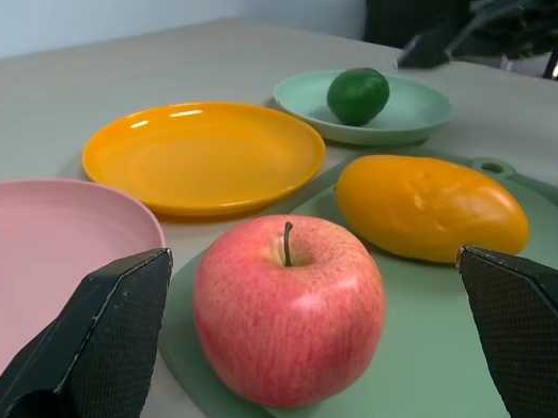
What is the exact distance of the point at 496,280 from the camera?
0.08m

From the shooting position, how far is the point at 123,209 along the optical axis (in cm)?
25.9

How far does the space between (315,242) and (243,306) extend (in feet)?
0.14

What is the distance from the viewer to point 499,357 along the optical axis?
0.270 ft

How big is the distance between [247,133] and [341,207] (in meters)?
0.19

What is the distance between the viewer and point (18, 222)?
0.902 feet

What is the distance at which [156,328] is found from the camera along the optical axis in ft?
0.29

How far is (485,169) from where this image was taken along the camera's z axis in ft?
1.23

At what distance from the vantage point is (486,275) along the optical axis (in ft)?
0.29

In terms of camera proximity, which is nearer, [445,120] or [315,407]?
[315,407]

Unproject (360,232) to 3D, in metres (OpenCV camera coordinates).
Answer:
(0.049, 0.014, 0.252)

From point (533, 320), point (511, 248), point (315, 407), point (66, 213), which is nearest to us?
point (533, 320)

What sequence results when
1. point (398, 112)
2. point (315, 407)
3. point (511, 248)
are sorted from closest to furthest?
point (315, 407)
point (511, 248)
point (398, 112)

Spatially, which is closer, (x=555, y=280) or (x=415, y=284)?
(x=555, y=280)

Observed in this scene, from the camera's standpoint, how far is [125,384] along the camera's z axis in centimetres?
7.2

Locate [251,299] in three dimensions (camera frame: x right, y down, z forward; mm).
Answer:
(-9, 30, 138)

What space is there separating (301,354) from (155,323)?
59 mm

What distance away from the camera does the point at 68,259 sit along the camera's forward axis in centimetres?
24.8

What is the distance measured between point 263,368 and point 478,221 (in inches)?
5.87

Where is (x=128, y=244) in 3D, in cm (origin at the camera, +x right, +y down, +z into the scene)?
(-8.9, 2.1, 24.9)

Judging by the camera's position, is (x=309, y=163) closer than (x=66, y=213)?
No

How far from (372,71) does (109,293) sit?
0.40m

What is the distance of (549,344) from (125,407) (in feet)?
0.24
